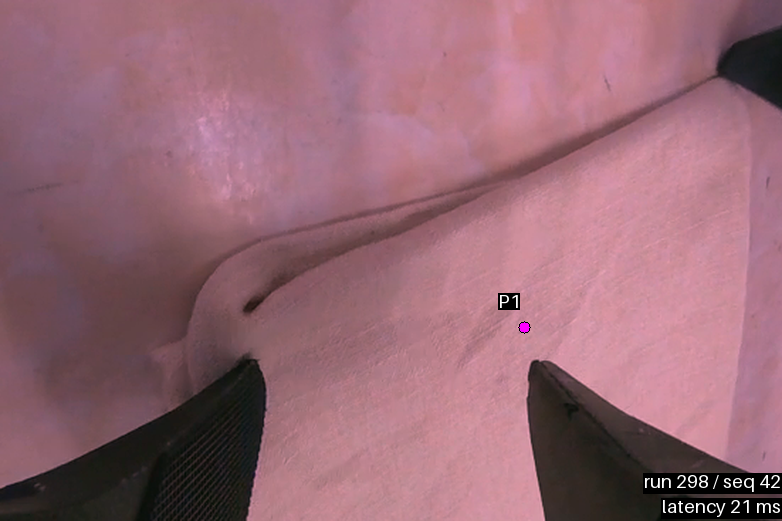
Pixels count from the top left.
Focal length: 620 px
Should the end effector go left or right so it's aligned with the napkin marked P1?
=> Right.
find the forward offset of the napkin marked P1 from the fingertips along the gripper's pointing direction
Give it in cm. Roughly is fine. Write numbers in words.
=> Five centimetres.
